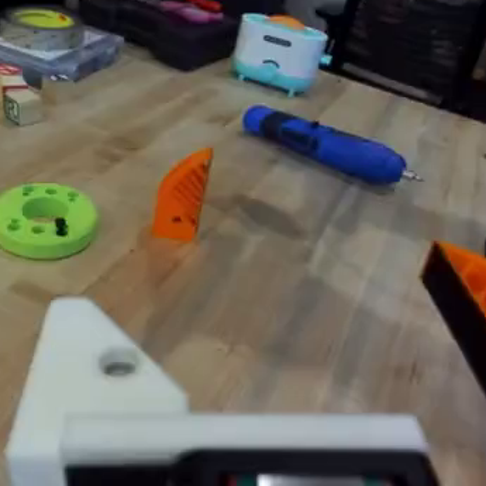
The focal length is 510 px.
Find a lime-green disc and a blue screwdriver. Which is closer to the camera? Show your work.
Lime-green disc: pixel (30, 233), depth ≈ 40.9 cm
Blue screwdriver: pixel (355, 155), depth ≈ 59.2 cm
Depths: 40.9 < 59.2
Closer: lime-green disc
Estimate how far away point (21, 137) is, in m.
0.565
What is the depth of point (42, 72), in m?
0.654
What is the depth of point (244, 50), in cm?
79.3
